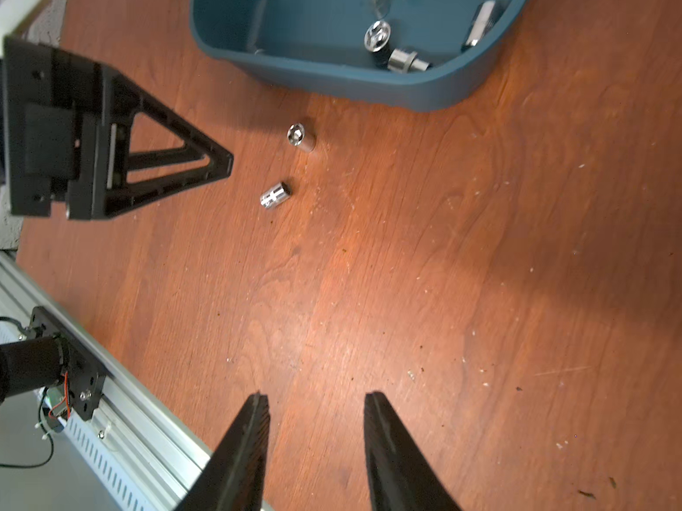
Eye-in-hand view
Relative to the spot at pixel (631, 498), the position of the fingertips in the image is higher.
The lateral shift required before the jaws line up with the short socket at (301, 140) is 0.7 inches left.
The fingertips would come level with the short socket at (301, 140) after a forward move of 7.4 inches.
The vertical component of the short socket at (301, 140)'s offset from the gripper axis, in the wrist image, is 2.1 inches up.
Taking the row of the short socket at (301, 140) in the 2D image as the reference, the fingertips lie below it.
